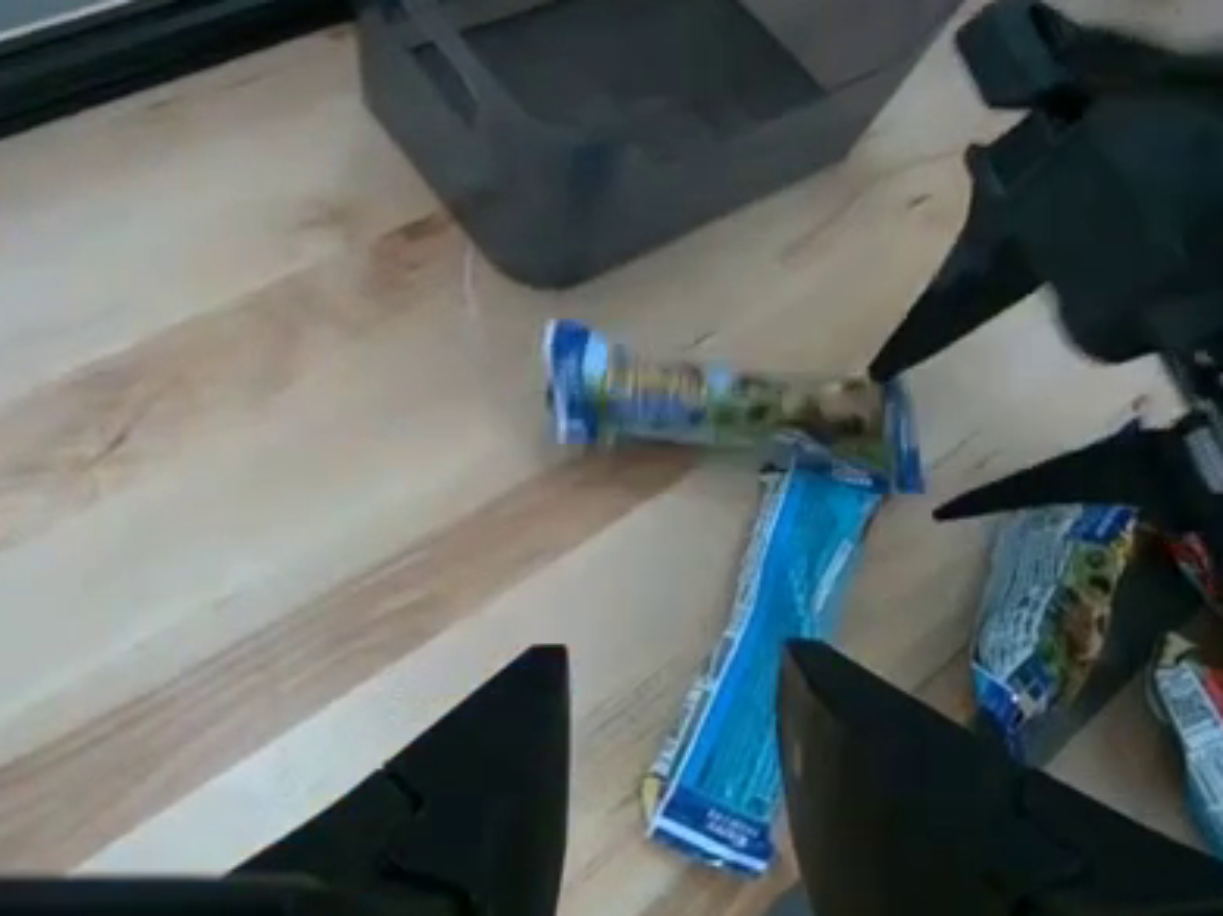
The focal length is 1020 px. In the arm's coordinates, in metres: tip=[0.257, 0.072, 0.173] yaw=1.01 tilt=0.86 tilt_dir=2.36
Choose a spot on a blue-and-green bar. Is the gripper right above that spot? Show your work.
Blue-and-green bar: at (724, 407)
Going straight down, the gripper lands at: (457, 902)
Error right in the image ≈ 0.073 m
Error up in the image ≈ 0.149 m
Image right, in the arm's axes = (cos(yaw), sin(yaw)) = (cos(1.01), sin(1.01)) = (0.532, 0.847)
Image up, in the arm's axes = (-sin(yaw), cos(yaw)) = (-0.847, 0.532)
Move = error right × image right + error up × image up = 0.073 × (0.532, 0.847) + 0.149 × (-0.847, 0.532) = (-0.087, 0.141) m
New position = tip + move = (0.257, 0.072) + (-0.087, 0.141) = (0.170, 0.213) m
Distance to move = √((-0.087)² + 0.141²) = 0.166 m
Lined up (within 0.02 m)? 0.166 ≥ 0.02, so no
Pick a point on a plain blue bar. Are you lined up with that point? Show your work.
Plain blue bar: at (755, 661)
Going straight down, the gripper lands at: (457, 902)
Error right in the image ≈ 0.078 m
Error up in the image ≈ 0.064 m
Image right, in the arm's axes = (cos(yaw), sin(yaw)) = (cos(1.01), sin(1.01)) = (0.532, 0.847)
Image up, in the arm's axes = (-sin(yaw), cos(yaw)) = (-0.847, 0.532)
Move = error right × image right + error up × image up = 0.078 × (0.532, 0.847) + 0.064 × (-0.847, 0.532) = (-0.013, 0.100) m
New position = tip + move = (0.257, 0.072) + (-0.013, 0.100) = (0.244, 0.172) m
Distance to move = √((-0.013)² + 0.100²) = 0.101 m
Lined up (within 0.02 m)? 0.101 ≥ 0.02, so no
